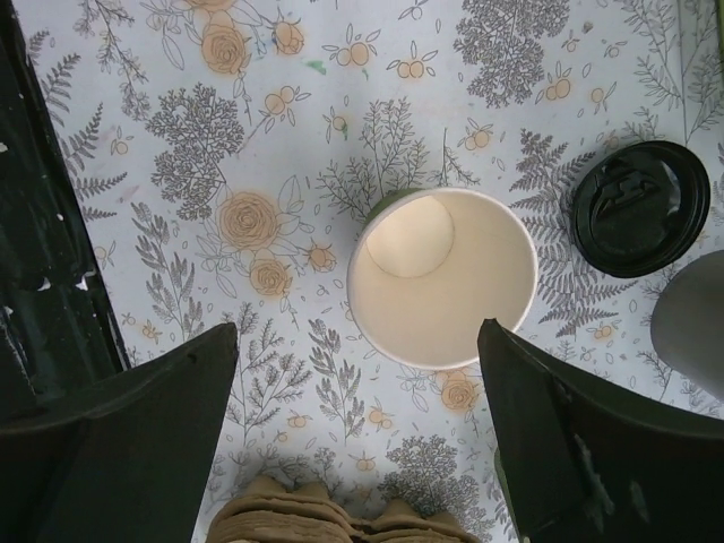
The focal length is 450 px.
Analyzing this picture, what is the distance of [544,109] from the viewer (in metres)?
0.288

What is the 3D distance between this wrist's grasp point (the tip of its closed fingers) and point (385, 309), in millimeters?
111

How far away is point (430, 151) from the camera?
0.292 meters

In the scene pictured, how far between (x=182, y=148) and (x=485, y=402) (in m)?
0.289

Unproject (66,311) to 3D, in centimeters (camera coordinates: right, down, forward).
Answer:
(-21.2, 2.5, 31.4)

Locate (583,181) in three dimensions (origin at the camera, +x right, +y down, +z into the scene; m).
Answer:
(0.149, -0.064, 0.298)

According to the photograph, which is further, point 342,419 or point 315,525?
point 342,419

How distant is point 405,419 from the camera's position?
354 millimetres

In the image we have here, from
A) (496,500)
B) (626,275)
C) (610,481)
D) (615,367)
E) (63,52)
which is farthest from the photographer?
(496,500)

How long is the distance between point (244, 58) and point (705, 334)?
1.136 feet

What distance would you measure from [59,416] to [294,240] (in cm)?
23.8

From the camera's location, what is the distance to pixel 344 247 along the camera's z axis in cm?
30.9

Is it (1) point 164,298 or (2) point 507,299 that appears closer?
(2) point 507,299

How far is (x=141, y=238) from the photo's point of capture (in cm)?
29.9

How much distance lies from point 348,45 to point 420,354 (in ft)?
0.625

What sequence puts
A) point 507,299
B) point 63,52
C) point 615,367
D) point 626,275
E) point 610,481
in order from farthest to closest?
1. point 615,367
2. point 626,275
3. point 63,52
4. point 507,299
5. point 610,481

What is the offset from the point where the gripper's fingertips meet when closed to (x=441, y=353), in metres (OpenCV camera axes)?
(0.042, 0.020, 0.076)

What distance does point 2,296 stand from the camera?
307 mm

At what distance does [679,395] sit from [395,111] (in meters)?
0.323

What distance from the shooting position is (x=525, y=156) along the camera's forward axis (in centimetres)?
29.7

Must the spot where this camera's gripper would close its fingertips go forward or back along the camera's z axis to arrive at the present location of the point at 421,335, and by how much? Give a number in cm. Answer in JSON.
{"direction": "forward", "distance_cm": 8.9}

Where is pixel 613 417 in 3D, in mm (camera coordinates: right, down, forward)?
(42, 24, 73)

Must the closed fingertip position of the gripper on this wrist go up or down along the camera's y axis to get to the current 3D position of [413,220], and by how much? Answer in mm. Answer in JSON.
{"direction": "up", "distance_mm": 58}

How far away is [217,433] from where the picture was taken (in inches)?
5.14

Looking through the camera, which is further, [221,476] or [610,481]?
[221,476]

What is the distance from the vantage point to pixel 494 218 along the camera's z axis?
21.6 centimetres

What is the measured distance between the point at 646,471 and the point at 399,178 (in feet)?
0.828
